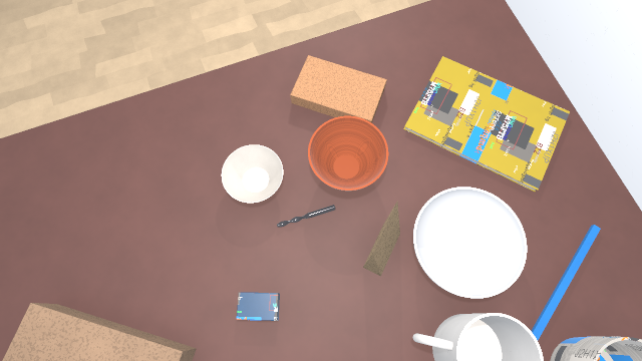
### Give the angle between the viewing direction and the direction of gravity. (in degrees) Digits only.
19

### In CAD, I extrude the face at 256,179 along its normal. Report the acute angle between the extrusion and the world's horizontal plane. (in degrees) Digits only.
90

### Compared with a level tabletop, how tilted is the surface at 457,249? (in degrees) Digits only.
0

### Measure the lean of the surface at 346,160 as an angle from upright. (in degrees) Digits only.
89

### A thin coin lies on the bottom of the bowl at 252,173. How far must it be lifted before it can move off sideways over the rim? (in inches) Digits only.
1.1

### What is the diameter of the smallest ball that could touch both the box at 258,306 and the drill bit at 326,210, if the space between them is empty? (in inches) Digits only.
3.6

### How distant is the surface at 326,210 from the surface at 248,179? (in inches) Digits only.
4.9

